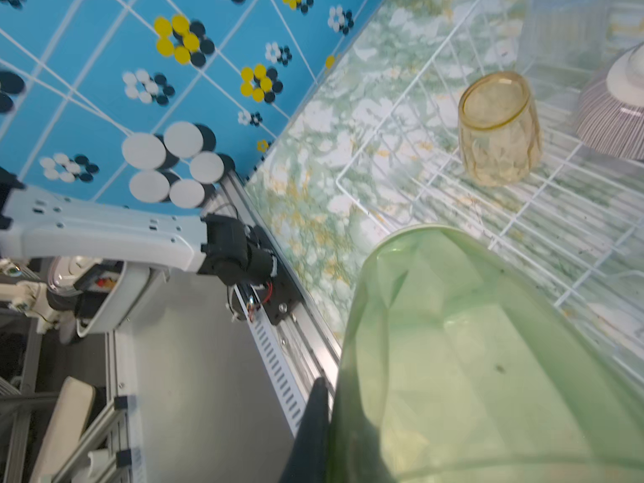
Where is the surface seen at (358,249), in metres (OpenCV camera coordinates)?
(0.060, 0.011, 0.438)

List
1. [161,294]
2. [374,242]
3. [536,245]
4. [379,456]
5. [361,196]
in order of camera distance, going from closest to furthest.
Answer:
[379,456] < [536,245] < [374,242] < [361,196] < [161,294]

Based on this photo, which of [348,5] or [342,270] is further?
[348,5]

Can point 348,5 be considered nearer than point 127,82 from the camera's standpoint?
No

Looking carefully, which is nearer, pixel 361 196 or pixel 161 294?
pixel 361 196

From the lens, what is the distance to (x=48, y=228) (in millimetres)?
312

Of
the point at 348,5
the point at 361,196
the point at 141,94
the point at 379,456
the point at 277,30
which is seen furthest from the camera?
the point at 348,5

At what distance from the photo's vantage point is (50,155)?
0.540 m

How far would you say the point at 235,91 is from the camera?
0.625 m

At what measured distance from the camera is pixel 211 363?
55.3 cm

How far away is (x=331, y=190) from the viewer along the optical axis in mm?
508

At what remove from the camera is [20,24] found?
0.429 meters

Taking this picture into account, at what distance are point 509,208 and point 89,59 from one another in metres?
0.692

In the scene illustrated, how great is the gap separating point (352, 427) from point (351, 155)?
0.478 meters

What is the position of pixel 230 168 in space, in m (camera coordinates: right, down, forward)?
(-0.233, -0.177, 0.726)

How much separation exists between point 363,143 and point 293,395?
1.331ft

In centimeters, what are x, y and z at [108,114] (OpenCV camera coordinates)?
(-40.5, -22.7, 54.3)

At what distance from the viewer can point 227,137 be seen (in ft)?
2.211

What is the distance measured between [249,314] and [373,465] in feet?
1.587

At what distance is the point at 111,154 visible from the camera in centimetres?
58.4

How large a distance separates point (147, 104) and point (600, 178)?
2.344 ft

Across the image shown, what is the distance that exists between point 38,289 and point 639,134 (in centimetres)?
146.7

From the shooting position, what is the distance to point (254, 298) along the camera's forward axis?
53.5cm
